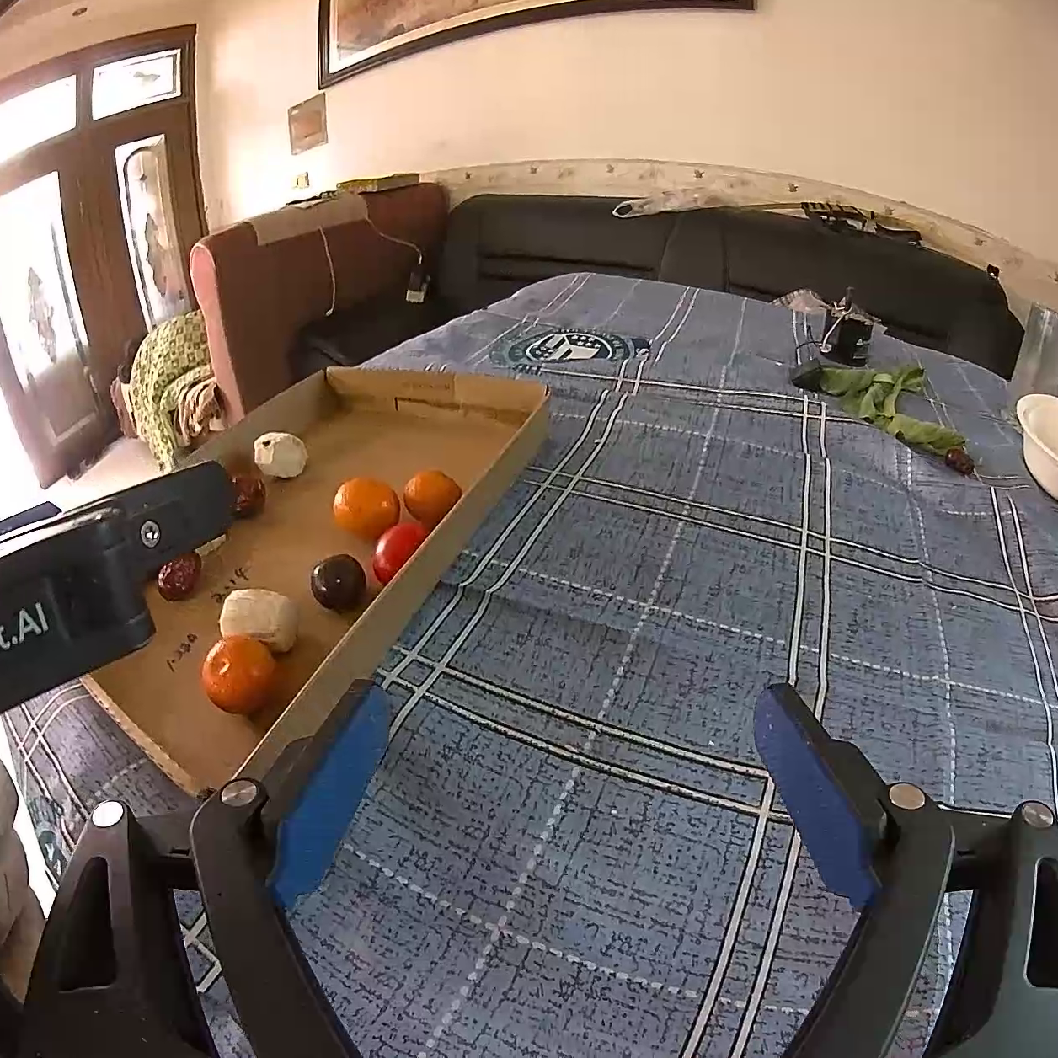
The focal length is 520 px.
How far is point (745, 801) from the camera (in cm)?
16.1
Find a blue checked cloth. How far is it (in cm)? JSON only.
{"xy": [575, 866], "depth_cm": 14.5}
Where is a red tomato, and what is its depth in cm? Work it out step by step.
Position in the image: (402, 538)
Opposite edges: (374, 570), (416, 522)
Apparent span = √((416 − 374)² + (570 − 522)²) = 64 px
True span ≈ 2.9 cm
Distance from the camera = focal length × true span / apparent span = 520 × 2.9 / 64 = 23.6 cm
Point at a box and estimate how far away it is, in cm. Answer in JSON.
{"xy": [388, 424], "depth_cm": 35.7}
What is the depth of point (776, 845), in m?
0.146
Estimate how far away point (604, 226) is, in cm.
127.2
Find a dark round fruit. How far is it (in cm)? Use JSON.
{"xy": [336, 580], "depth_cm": 21.2}
